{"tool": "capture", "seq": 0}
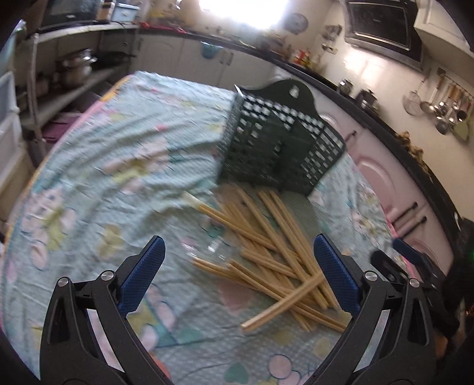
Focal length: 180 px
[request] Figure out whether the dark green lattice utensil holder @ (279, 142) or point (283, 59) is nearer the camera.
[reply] The dark green lattice utensil holder @ (279, 142)
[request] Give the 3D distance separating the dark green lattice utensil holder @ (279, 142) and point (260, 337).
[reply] 225 mm
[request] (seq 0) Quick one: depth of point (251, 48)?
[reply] 1451 mm
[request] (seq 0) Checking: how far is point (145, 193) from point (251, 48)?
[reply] 1917 mm
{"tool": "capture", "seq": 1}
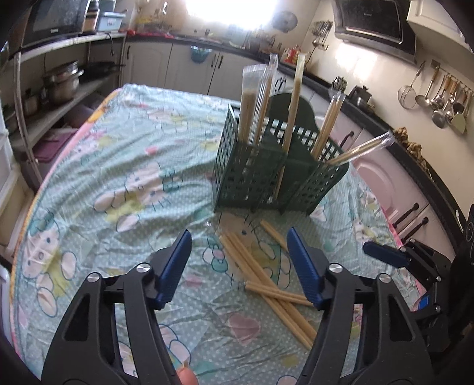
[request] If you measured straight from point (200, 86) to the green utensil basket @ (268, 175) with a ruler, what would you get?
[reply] 1543 mm
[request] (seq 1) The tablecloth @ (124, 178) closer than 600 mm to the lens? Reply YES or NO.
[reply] YES
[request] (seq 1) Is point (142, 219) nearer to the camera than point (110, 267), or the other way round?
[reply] Point (110, 267)
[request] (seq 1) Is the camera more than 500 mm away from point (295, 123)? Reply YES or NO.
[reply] NO
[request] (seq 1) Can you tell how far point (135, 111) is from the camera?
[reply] 363 mm
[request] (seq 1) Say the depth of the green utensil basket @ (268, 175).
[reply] 220 mm
